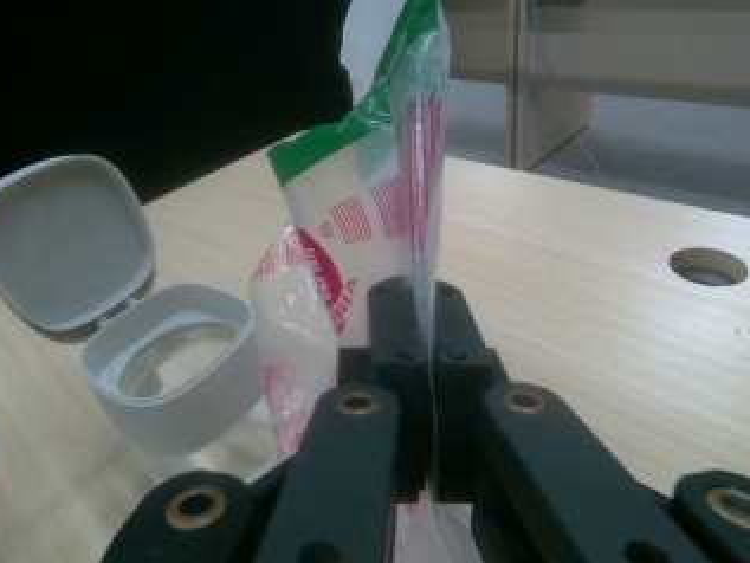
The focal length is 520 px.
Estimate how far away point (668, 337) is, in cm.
32.8
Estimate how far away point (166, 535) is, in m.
0.052
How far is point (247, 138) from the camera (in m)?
1.015
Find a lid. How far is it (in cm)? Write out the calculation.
Location: (57, 228)
Edges: (15, 173), (112, 307)
Size in the image = sqrt((112 - 15)^2 + (307 - 173)^2) = 165 px
True size: about 7.6 cm
Distance = focal length * true size / size in the image = 520 * 7.6 / 165 = 24.0 cm
